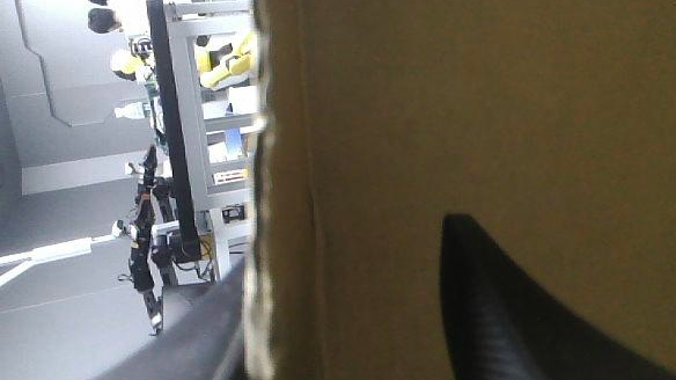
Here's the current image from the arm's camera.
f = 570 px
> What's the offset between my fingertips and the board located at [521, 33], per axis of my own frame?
right: 0.041 meters, then up: 0.036 meters, then forward: 0.053 meters
